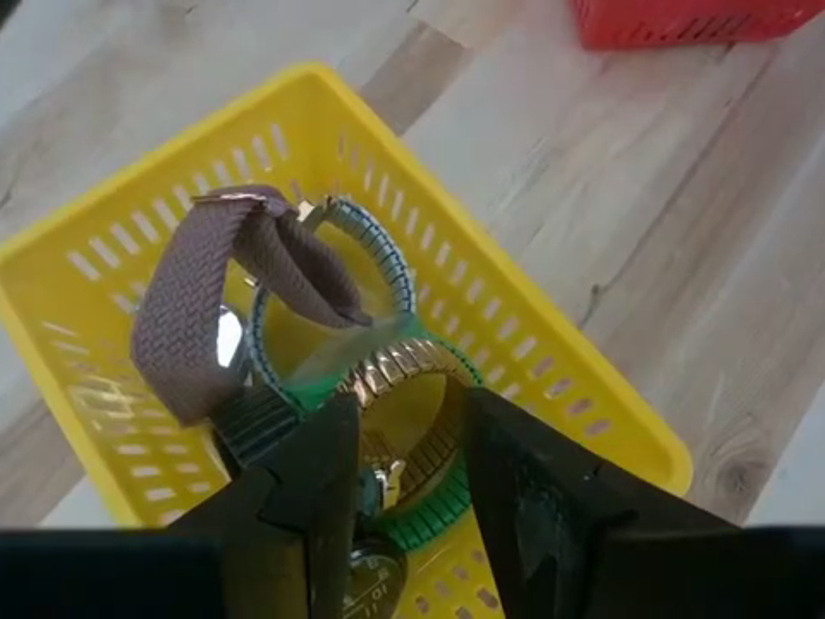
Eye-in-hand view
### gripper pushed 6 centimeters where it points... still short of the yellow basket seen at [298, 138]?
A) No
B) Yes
B)

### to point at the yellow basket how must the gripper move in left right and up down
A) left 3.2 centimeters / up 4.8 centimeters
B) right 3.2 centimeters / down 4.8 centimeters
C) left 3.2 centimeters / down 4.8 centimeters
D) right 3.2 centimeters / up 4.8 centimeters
A)

